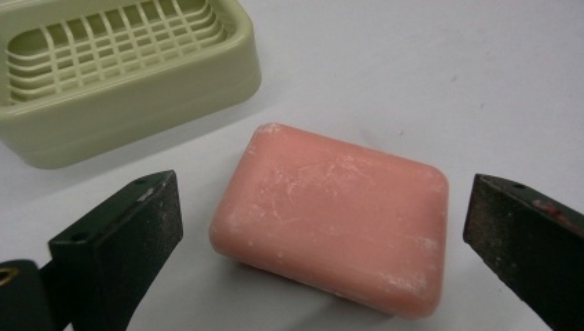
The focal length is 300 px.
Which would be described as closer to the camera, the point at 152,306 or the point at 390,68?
the point at 152,306

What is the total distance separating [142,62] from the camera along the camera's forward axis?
0.489ft

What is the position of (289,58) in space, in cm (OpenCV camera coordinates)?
(-0.1, -6.4, 17.8)

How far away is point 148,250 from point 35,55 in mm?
144

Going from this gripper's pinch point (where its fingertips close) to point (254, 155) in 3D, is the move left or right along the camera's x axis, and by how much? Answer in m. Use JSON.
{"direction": "left", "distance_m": 0.023}

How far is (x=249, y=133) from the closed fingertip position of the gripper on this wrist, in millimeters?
53

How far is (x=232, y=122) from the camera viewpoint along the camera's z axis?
0.153m

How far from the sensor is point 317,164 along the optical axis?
10.8 cm

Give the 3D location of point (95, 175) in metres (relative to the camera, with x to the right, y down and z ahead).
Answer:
(-0.090, 0.005, 0.136)

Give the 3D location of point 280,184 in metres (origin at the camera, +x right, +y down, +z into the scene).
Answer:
(-0.004, 0.006, 0.103)

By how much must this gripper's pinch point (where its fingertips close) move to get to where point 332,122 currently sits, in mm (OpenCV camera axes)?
(11, -30, 41)

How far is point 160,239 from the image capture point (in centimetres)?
8.0

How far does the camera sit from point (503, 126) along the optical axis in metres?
0.156

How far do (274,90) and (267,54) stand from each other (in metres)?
0.030

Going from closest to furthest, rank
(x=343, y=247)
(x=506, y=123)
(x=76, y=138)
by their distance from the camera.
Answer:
(x=343, y=247) < (x=76, y=138) < (x=506, y=123)

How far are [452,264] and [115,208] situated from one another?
0.120 meters

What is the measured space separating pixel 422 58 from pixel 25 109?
0.650 ft

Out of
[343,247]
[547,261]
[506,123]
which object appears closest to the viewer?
[547,261]

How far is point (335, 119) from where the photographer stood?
0.510 feet

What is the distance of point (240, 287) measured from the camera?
113 mm

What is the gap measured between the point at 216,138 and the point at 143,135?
0.035m

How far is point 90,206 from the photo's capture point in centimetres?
12.8

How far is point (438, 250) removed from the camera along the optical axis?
94 mm

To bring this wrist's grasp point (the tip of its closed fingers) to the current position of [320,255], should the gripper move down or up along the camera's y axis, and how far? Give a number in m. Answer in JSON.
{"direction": "down", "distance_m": 0.020}

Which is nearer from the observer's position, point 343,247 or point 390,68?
point 343,247

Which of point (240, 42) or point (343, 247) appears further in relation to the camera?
point (240, 42)

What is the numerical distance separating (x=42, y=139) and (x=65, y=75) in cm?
4.2
